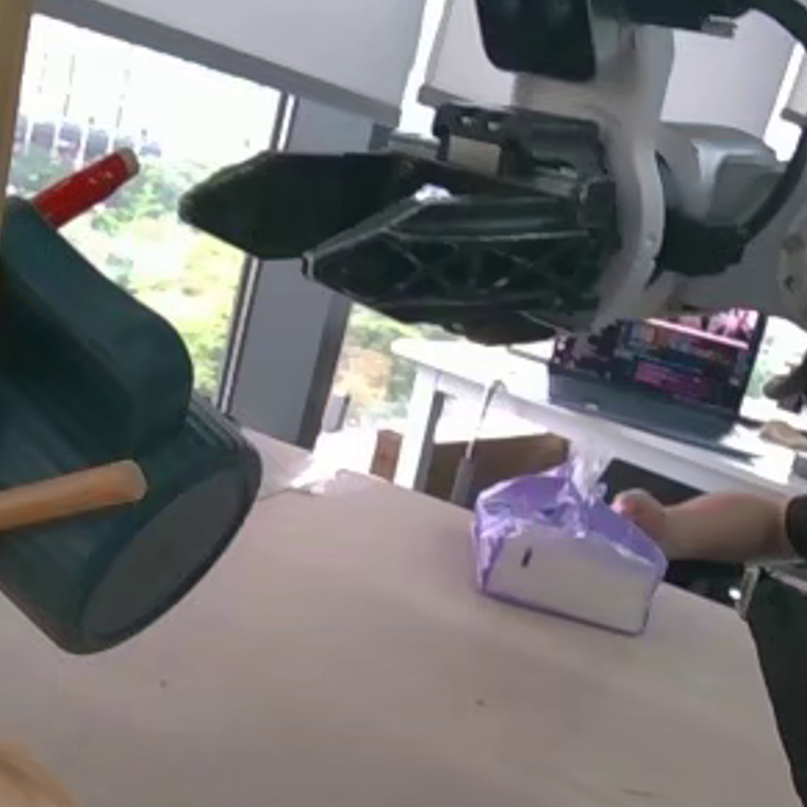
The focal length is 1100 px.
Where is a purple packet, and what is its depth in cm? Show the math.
Location: (575, 550)
Edge pixels: (476, 516), (664, 566)
Apparent span = sqrt((664 - 476)^2 + (566 - 516)^2) = 195 px
Physical span ≈ 11.0 cm
Depth = focal length * physical span / apparent span = 1100 * 11.0 / 195 = 62.1 cm
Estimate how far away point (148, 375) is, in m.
0.231
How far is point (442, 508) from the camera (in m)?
0.766
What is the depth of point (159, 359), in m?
0.235
